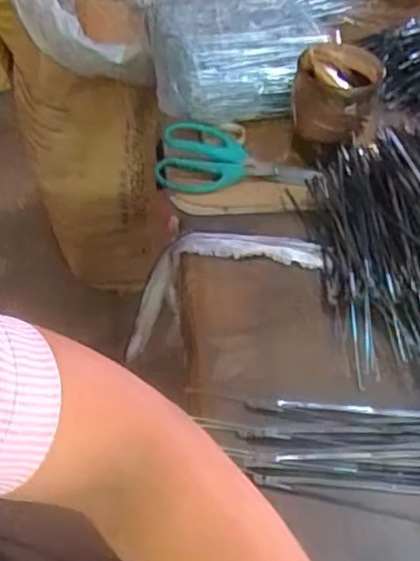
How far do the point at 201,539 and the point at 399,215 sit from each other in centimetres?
38.9

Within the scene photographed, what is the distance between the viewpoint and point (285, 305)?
0.591 m

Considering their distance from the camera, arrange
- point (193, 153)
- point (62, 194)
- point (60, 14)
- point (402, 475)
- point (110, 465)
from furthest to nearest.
point (62, 194)
point (60, 14)
point (193, 153)
point (402, 475)
point (110, 465)

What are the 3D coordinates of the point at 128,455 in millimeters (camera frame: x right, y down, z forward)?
(-37, 81, 296)

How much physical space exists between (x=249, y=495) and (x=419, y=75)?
2.157 ft

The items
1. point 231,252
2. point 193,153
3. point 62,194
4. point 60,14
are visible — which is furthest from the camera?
point 62,194

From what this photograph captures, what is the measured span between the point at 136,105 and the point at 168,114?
0.327 meters

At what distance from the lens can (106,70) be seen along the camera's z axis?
3.267 ft

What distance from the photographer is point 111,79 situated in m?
1.010

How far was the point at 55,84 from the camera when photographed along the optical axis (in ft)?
3.378

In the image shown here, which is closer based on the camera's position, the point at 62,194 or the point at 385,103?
the point at 385,103

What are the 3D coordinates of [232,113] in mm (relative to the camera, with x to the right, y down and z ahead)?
(24, -187, 735)

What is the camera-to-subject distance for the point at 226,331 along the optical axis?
1.869 ft

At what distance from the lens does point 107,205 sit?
119.4 cm

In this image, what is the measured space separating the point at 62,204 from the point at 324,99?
680 millimetres

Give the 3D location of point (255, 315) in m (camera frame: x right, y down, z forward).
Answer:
(0.040, 0.031, 0.586)

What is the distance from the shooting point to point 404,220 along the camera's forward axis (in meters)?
0.592

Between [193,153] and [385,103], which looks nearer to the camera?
[193,153]

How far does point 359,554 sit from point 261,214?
34.0 centimetres

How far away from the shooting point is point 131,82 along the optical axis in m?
1.000

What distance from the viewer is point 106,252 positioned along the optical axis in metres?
1.301

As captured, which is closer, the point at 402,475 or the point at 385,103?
the point at 402,475

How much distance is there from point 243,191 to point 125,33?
2.163 feet
